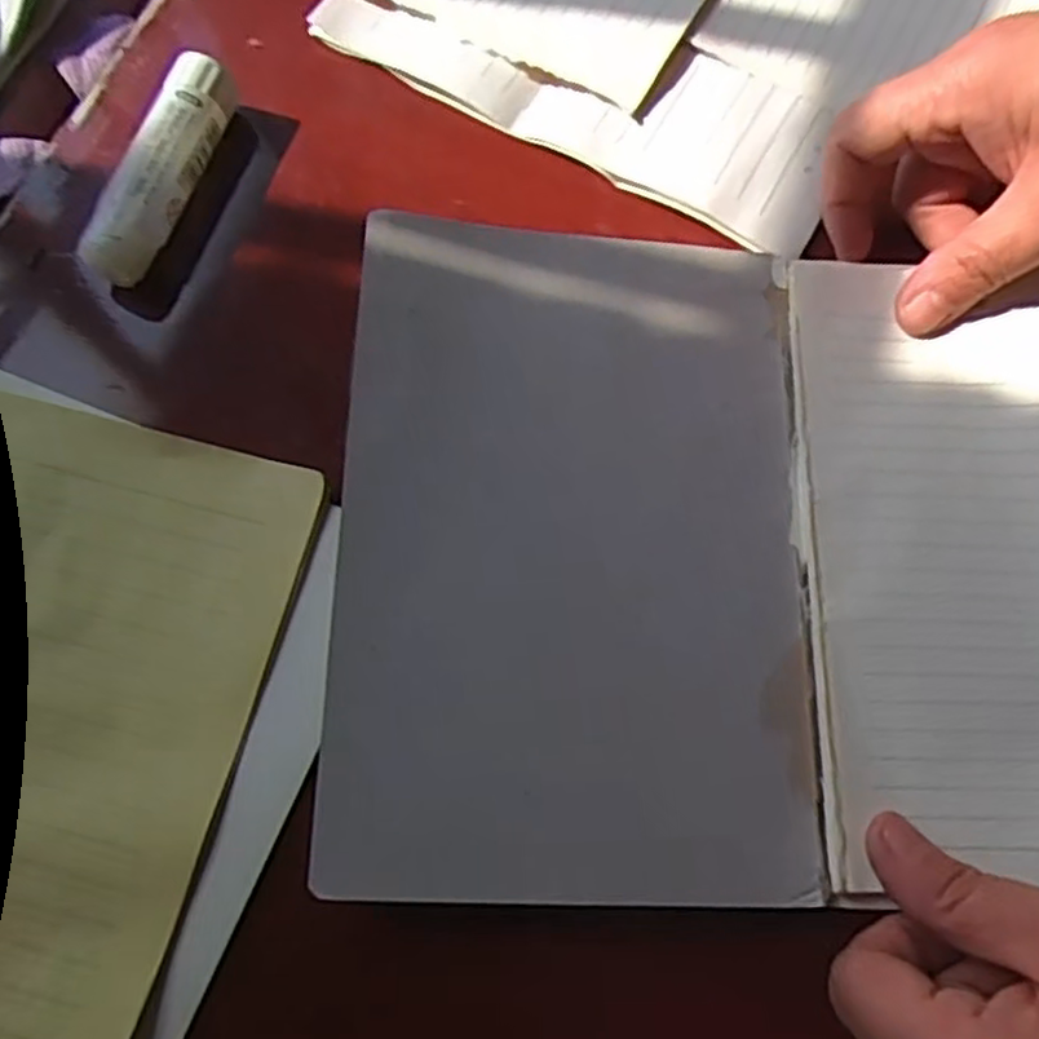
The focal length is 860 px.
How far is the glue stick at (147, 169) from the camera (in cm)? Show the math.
Opposite edges: (218, 60), (100, 279)
Real size: about 8.7 cm
Size in the image = sqrt((218 - 100)^2 + (279 - 60)^2) = 249 px
Distance from the camera = focal length * real size / size in the image = 860 * 8.7 / 249 = 30.0 cm
